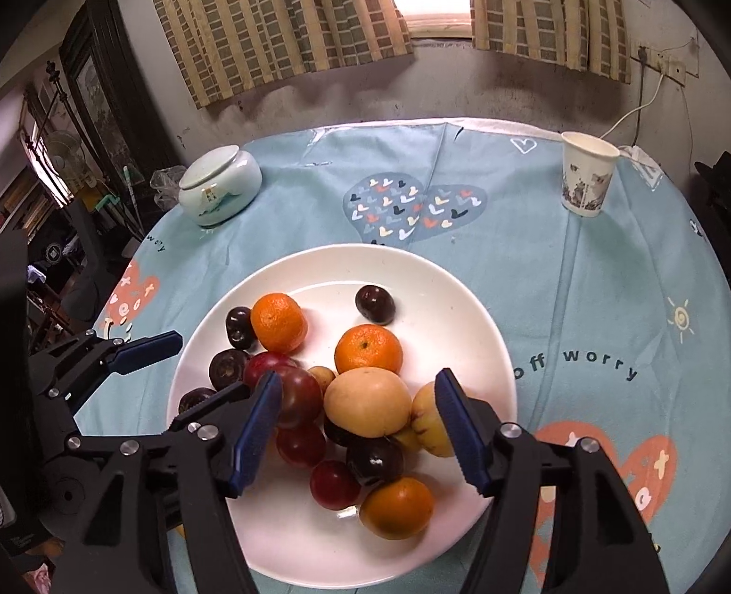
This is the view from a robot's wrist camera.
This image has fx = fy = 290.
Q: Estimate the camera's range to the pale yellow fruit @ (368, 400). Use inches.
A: Somewhere near 5.3 inches.
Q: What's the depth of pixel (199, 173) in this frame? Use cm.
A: It's about 34.2 centimetres away.
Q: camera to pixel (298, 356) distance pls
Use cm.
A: I'd say 22.3 centimetres.
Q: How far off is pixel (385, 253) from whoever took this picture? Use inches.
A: Close to 9.1 inches.
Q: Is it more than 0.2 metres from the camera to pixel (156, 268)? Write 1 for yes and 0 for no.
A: 1
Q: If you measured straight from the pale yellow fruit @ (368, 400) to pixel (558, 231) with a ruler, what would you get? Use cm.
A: Estimated: 25.5 centimetres.
